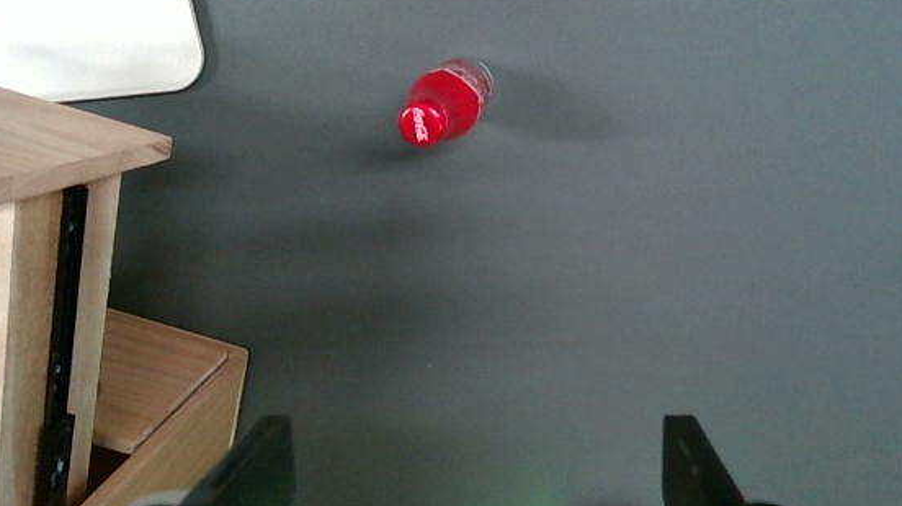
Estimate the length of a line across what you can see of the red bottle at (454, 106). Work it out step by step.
Real span ≈ 5.0 cm
Endpoints: (414, 87), (477, 118)
Span in the image = √((477 − 414)² + (118 − 87)²) = 70 px
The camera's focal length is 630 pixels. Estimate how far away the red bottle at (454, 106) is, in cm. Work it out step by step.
Distance = focal length × real span / span in the image = 630 × 5.0 / 70 = 45.0 cm
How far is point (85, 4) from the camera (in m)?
0.557
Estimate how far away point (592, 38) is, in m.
0.544
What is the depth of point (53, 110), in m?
0.412
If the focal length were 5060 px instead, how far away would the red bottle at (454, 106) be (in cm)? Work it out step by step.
Distance = focal length × real span / span in the image = 5060 × 5.0 / 70 = 361.4 cm
